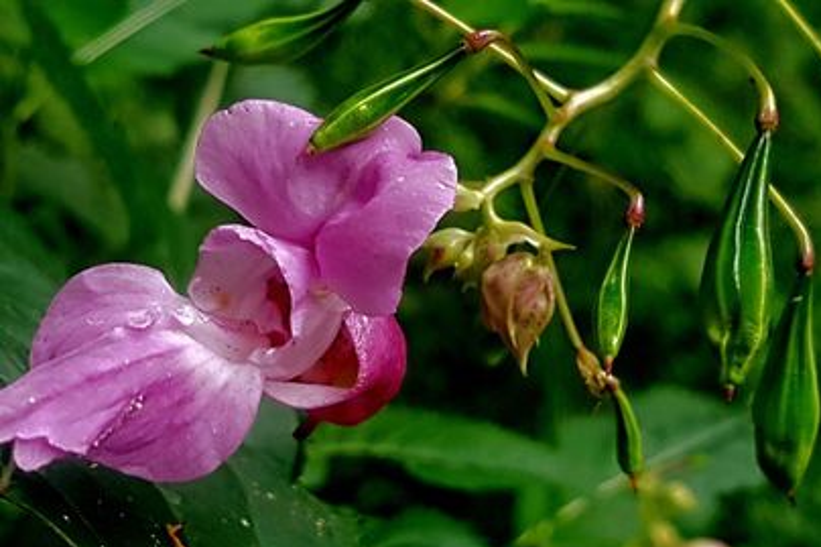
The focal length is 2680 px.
the green seed pod at (740, 269) measured width: 6 mm
closer to camera (the pink petal at (285, 169) vs the green leaf at (439, 452)): the pink petal
